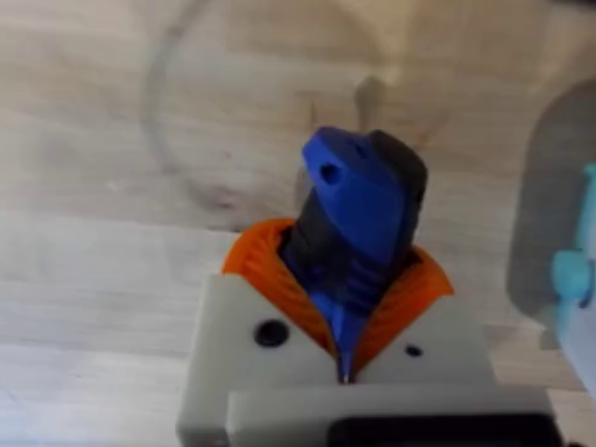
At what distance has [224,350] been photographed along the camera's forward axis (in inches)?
5.37

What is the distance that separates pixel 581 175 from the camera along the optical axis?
0.729 ft

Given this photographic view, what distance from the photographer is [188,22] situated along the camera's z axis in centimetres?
20.8

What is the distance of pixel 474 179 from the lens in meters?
0.229

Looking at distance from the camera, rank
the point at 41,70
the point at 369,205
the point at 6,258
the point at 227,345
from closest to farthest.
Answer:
the point at 227,345 < the point at 369,205 < the point at 41,70 < the point at 6,258

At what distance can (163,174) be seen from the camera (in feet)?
0.798

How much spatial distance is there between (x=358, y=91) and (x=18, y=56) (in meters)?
0.159

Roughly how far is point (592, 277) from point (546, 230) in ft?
0.143

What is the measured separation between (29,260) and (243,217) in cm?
12.8

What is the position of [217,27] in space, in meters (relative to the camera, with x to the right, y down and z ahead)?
(-0.036, -0.088, 0.207)

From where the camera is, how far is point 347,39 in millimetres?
204

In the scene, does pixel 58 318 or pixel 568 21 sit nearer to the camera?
pixel 568 21

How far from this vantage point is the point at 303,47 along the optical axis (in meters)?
0.208

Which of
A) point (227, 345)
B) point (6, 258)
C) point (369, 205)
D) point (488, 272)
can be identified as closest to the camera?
point (227, 345)

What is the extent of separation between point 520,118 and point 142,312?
23.8cm

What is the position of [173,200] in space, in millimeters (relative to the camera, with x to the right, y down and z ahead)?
(-66, -12, 249)

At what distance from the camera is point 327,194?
0.163 meters

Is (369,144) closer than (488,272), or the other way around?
(369,144)

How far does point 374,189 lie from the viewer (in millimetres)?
158

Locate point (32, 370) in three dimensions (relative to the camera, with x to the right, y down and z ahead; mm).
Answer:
(-169, 95, 310)

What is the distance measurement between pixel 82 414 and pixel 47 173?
0.173m

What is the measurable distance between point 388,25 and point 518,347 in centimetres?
20.6

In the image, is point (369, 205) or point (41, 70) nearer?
point (369, 205)
